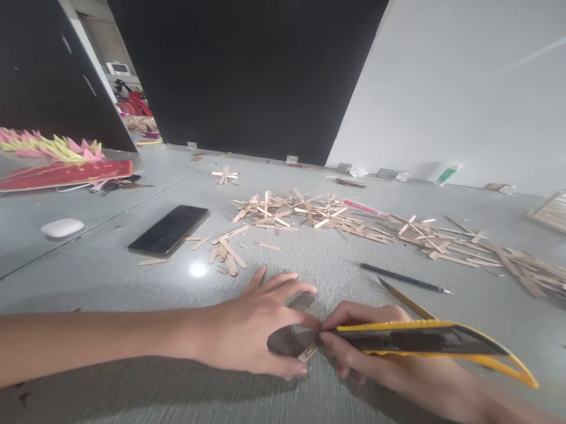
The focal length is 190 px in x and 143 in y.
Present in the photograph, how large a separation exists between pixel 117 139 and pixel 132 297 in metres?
0.801

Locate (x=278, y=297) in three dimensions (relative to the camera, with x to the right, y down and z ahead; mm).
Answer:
(-7, 137, 225)

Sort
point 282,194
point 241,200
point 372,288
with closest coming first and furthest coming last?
1. point 372,288
2. point 241,200
3. point 282,194

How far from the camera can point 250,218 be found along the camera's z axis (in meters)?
0.421

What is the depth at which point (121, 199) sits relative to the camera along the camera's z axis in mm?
423

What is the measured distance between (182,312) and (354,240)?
337 mm

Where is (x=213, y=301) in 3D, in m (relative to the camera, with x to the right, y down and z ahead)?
(-0.098, 0.165, 0.251)

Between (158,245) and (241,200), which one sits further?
(241,200)

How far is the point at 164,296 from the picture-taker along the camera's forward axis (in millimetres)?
245

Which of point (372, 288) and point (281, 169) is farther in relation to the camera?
point (281, 169)

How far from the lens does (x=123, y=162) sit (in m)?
0.589

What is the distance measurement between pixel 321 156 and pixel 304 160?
0.071m

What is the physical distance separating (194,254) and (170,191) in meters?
0.289

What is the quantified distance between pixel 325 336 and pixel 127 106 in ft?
8.256

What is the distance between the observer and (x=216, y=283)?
272 mm

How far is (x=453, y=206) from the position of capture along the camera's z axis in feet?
1.947

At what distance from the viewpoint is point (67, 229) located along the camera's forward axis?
0.315 metres

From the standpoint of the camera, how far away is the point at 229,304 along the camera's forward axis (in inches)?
7.69

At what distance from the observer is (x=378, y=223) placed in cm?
46.8

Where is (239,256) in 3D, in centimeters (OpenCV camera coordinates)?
(-7.7, 10.5, 32.0)

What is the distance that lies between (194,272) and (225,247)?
0.237 feet

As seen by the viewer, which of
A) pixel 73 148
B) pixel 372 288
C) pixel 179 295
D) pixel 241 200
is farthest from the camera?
pixel 73 148
